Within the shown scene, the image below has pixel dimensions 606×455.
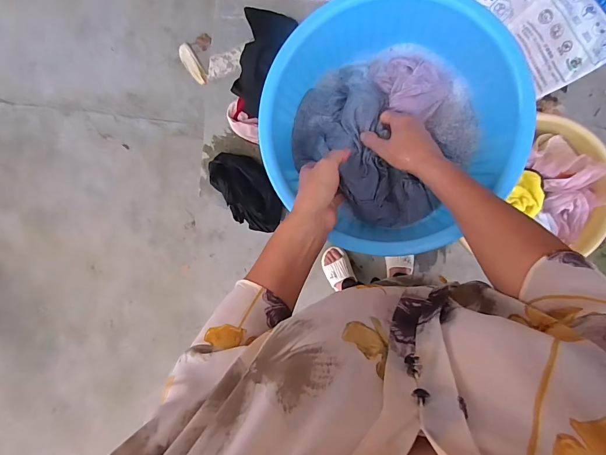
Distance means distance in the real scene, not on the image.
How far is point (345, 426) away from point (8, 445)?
2.314 metres

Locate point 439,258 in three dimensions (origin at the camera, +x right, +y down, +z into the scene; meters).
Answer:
(0.558, 0.125, 1.477)

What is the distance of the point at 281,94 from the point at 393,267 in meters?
1.085

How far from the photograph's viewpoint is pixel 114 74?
63.29 inches

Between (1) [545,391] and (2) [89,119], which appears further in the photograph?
(2) [89,119]

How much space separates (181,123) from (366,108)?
1269mm

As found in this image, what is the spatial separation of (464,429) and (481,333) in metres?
0.087

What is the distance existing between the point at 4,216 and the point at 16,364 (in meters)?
0.718

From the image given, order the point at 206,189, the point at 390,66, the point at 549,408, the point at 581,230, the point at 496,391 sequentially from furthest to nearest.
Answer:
the point at 206,189 → the point at 581,230 → the point at 390,66 → the point at 496,391 → the point at 549,408

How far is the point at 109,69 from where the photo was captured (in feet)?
5.259

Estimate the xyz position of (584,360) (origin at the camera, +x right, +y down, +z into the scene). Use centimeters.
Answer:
(17.6, 8.3, 22.6)

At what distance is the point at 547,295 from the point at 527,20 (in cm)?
69.5

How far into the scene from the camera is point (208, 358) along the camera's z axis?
0.370m

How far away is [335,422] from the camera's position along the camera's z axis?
21.7 cm

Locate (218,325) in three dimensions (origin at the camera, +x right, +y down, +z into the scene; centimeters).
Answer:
(-9.5, 11.0, 40.7)

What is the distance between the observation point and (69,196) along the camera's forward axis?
166.0 centimetres

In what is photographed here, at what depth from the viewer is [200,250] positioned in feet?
5.381

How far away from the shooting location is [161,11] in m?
1.563

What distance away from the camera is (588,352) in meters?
0.231

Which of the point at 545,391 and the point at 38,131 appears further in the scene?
the point at 38,131

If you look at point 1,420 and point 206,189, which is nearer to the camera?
point 206,189

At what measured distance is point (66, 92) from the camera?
1.624 m

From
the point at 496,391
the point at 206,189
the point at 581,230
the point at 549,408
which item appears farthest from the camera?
the point at 206,189
